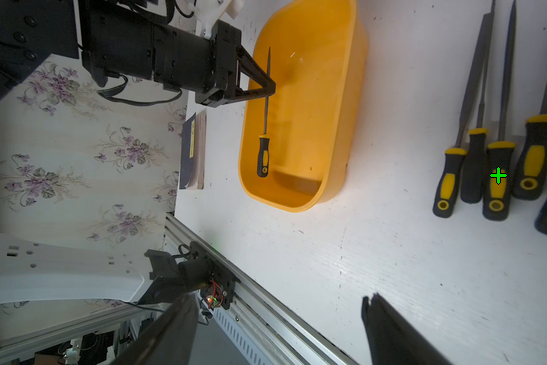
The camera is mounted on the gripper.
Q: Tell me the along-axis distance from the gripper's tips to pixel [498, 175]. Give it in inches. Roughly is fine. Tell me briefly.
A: Around 4 inches to go.
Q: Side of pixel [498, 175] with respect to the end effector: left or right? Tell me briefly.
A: Pixel [498, 175]? right.
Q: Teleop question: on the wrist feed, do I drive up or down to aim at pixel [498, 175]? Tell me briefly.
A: That's a move up.
